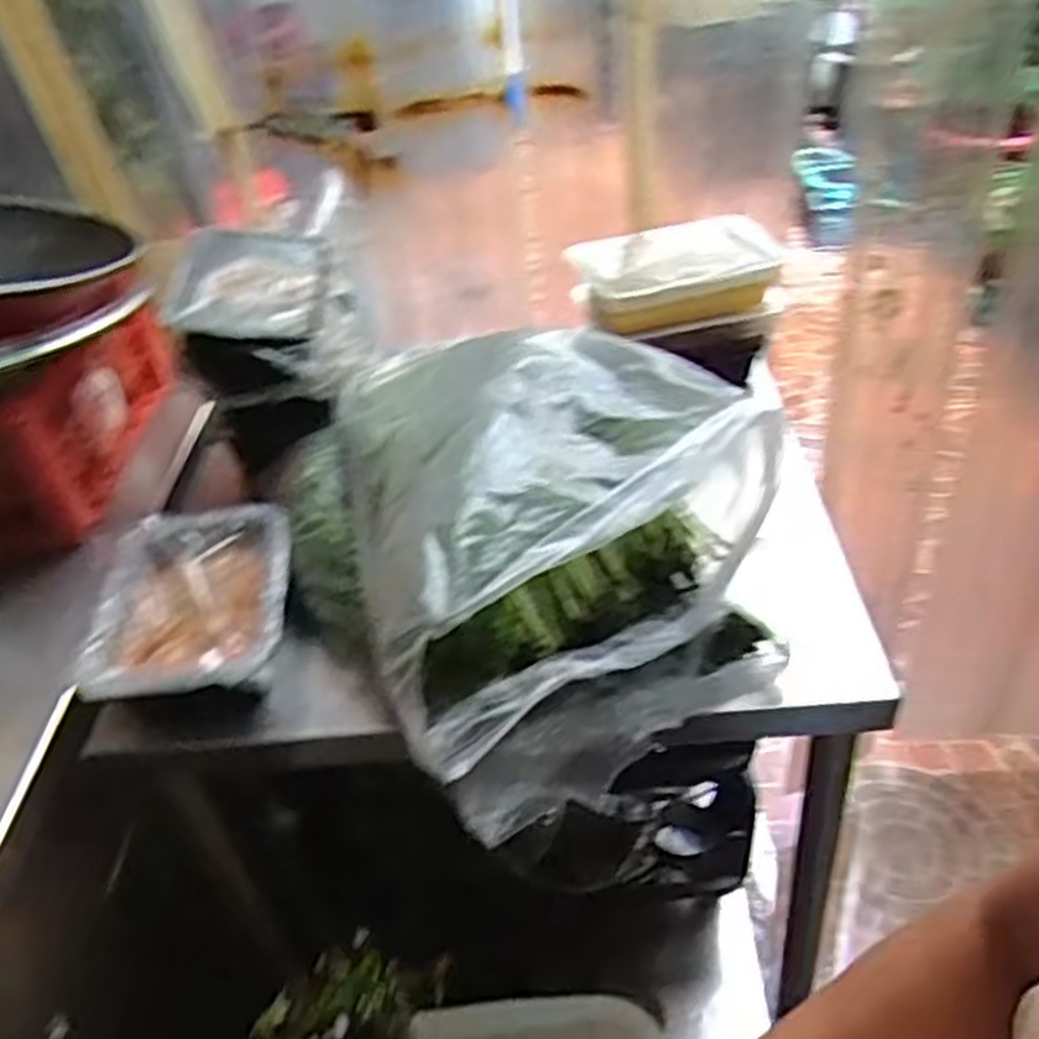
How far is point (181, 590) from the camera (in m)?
0.740
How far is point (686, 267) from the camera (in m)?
0.935
